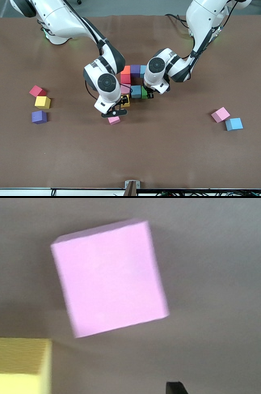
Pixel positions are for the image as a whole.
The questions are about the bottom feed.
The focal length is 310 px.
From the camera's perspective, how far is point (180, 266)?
25.9 centimetres

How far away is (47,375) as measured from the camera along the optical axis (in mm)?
253

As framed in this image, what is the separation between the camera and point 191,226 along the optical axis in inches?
9.88

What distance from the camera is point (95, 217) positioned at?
0.786 ft

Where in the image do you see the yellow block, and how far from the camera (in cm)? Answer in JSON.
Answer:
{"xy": [3, 390], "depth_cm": 20.1}

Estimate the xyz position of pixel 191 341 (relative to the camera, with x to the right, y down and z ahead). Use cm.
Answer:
(5.1, 3.9, 27.8)

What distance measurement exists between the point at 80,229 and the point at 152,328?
102 mm

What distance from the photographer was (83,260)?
0.19m

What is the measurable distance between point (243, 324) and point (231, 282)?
0.128 feet

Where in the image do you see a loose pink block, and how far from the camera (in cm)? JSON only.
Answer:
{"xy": [111, 277], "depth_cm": 19.7}

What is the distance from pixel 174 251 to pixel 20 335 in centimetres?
14.5

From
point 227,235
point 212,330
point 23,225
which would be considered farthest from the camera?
point 212,330

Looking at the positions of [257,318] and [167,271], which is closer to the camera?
[167,271]

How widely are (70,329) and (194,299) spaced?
4.17 inches

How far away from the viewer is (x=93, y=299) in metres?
0.20

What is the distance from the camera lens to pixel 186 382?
288 millimetres

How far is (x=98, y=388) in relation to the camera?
28.0cm

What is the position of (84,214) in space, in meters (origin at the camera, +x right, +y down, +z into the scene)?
(-0.036, -0.063, 0.238)

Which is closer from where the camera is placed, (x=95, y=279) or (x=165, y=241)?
(x=95, y=279)
